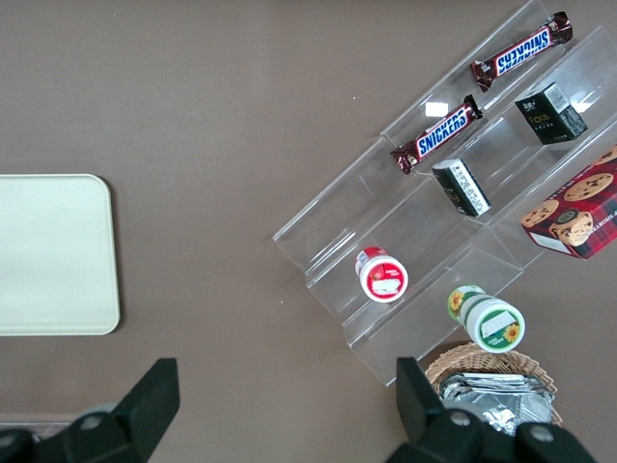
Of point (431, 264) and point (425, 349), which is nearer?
point (425, 349)

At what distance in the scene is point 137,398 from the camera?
0.376 ft

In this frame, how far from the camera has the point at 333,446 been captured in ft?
2.194

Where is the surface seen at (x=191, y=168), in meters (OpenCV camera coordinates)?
(-0.182, -0.098, 0.601)

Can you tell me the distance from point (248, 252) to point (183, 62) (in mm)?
303

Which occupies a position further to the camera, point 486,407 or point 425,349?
point 486,407

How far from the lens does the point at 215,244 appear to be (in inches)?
24.35

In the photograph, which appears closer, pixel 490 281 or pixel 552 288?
pixel 490 281

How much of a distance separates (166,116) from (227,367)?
418 millimetres

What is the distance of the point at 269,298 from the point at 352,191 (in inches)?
8.60

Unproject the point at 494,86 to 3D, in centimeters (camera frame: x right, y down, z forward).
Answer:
(27.0, -21.0, 55.3)

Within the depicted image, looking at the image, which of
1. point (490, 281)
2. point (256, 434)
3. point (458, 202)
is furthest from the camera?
point (256, 434)

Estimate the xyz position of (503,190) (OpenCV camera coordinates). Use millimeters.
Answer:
(297, -62, 581)

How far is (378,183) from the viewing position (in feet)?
1.951

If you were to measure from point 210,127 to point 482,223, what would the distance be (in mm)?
415

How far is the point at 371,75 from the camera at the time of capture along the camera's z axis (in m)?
0.574

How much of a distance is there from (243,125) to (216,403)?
0.467 m

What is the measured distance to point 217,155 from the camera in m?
0.596

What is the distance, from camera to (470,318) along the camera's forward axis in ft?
1.286

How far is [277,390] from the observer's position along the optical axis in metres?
0.655

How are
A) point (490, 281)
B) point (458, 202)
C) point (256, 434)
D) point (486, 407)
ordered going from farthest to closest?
point (256, 434), point (486, 407), point (490, 281), point (458, 202)

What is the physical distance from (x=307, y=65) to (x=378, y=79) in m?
0.109

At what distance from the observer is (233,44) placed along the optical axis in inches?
22.45
